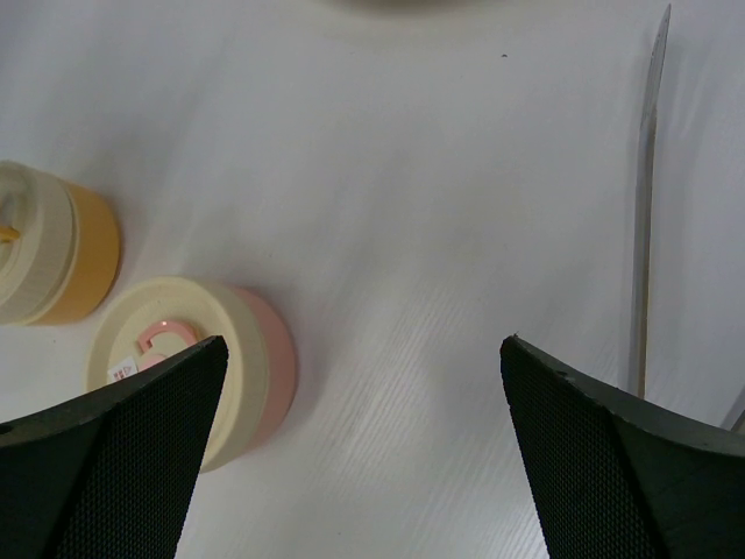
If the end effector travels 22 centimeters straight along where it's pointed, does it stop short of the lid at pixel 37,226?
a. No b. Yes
a. No

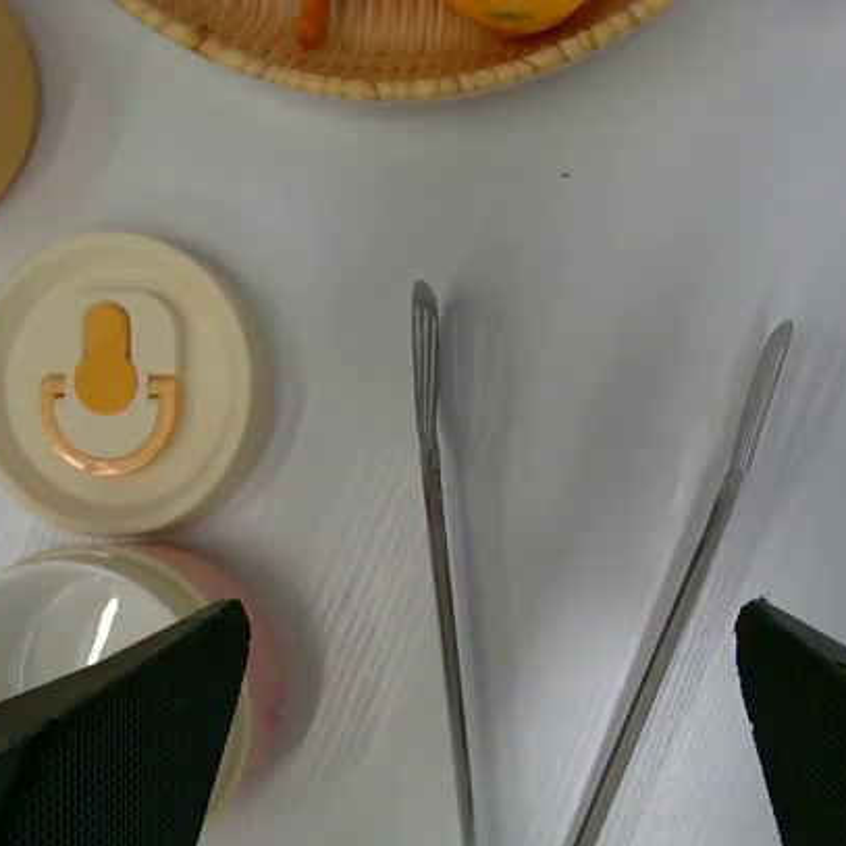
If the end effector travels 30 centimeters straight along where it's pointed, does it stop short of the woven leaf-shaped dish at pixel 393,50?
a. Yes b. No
b. No

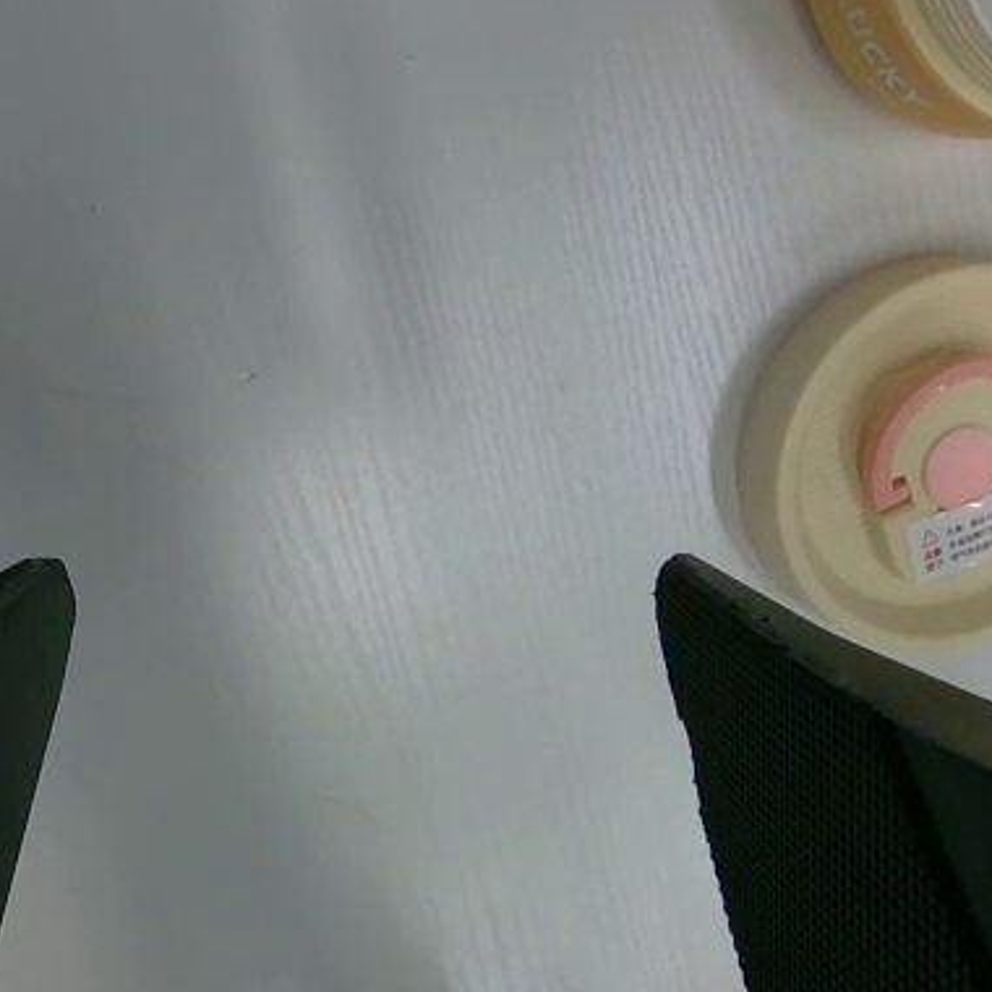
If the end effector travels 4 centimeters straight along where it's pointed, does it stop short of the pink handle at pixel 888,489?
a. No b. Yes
b. Yes

